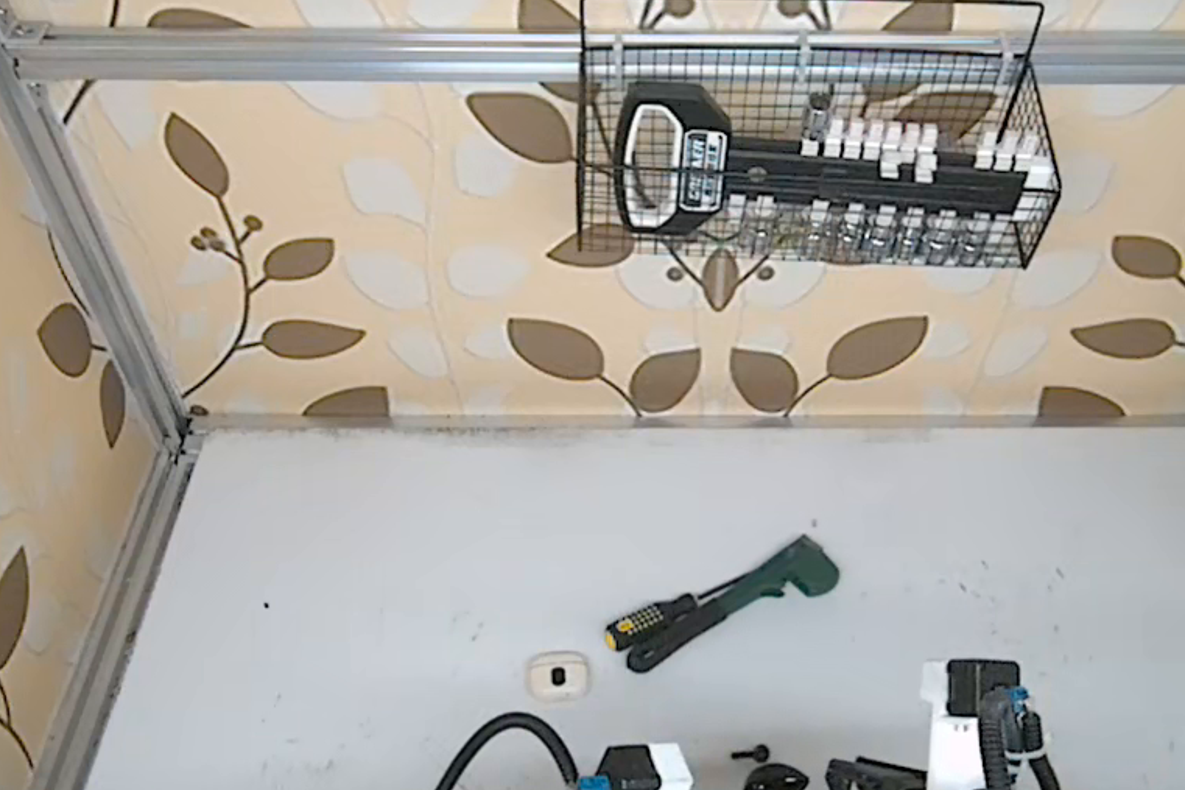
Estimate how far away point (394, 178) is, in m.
1.037
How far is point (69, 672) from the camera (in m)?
1.090
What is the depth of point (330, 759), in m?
0.974
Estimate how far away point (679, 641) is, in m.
1.050
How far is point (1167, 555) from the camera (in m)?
1.111
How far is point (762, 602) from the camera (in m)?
1.079
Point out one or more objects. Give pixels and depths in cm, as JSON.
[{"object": "beige earbud charging case", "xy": [550, 677], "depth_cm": 100.3}, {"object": "black socket set holder", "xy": [681, 164], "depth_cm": 84.8}, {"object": "green rivet gun tool", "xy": [650, 633], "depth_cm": 103.8}]
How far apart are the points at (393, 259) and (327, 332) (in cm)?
12.7
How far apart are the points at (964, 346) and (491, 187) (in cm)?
50.7
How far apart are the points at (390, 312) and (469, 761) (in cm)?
57.2
